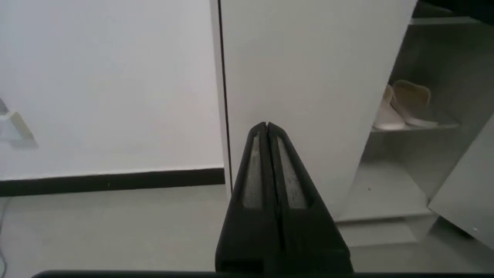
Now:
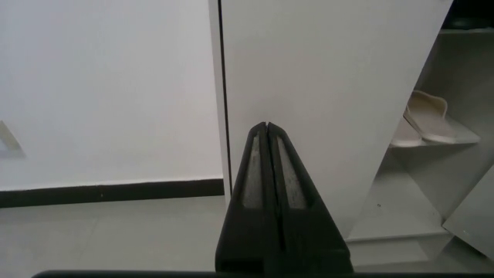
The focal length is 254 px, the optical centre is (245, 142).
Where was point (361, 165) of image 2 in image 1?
[348, 145]
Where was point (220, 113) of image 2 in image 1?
[220, 95]
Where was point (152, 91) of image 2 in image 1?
[156, 83]
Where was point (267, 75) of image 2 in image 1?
[261, 61]
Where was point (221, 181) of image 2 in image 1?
[222, 170]
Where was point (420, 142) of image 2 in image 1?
[403, 126]
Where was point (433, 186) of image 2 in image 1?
[419, 170]
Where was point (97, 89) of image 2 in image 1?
[105, 82]
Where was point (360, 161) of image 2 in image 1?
[347, 142]
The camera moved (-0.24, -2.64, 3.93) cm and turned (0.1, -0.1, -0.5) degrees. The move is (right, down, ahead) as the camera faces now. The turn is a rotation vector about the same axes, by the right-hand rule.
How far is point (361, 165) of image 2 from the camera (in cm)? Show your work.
Same point in image 1: (348, 145)
Lens distortion: small
Without the rotation = (348, 145) rotated by (-0.1, 0.1, 0.5) degrees = (348, 146)
Disparity in y = 146 - 165 = -19 px
Pixels from centre = 146 - 142 = 4 px
Depth = (focal length * move down - pixels from centre * move ahead) / disparity = (254 * (-2.64) - 4 * 3.93) / (-19) = (-670.56 - 15.72) / (-19) = -686.28 / (-19) = 36.1 cm
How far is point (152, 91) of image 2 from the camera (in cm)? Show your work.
Same point in image 1: (156, 83)
Lens distortion: small
Without the rotation = (156, 83) rotated by (-0.1, 0.1, 0.5) degrees = (157, 83)
Disparity in y = 83 - 91 = -8 px, too small to triangulate
Estimated depth: about 53.8 cm
